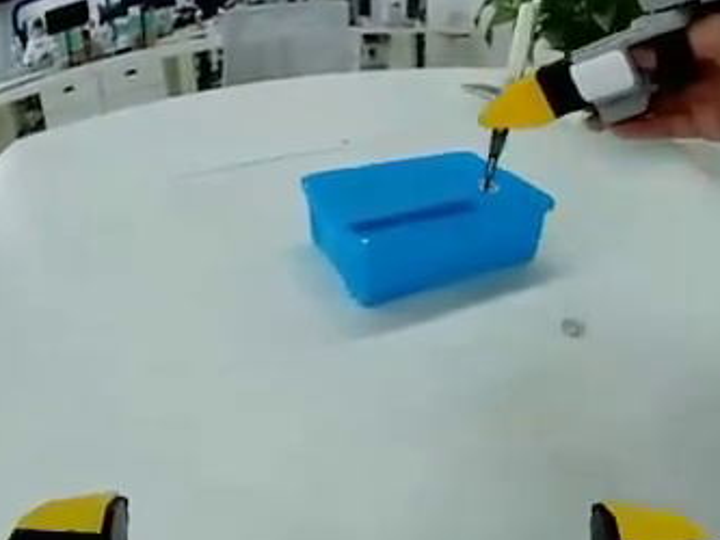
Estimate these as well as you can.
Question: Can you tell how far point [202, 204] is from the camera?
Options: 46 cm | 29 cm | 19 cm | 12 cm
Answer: 46 cm

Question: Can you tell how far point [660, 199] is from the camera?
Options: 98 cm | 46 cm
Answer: 46 cm

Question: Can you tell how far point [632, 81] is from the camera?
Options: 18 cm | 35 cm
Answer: 18 cm

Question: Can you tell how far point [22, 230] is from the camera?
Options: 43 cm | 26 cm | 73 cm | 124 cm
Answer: 43 cm

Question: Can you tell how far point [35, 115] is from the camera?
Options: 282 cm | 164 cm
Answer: 282 cm

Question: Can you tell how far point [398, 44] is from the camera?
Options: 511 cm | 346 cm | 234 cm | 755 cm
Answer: 346 cm

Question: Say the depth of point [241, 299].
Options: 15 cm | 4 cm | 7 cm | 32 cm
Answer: 32 cm

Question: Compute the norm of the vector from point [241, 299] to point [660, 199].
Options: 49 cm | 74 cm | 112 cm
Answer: 49 cm

